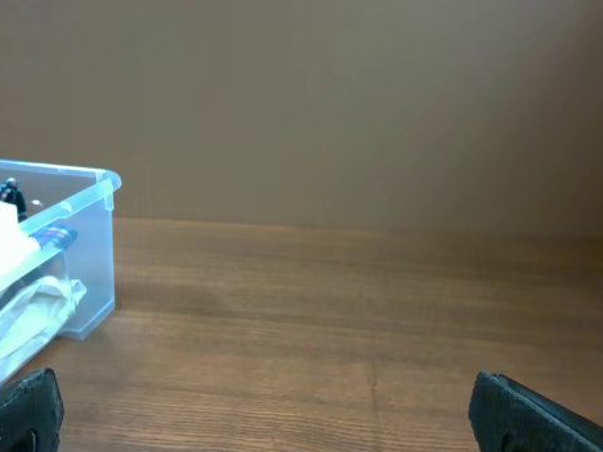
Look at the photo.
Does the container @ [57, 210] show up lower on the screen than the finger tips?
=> no
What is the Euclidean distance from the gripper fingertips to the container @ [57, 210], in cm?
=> 29.8
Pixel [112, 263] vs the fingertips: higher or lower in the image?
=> higher
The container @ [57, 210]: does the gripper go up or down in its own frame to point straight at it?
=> down
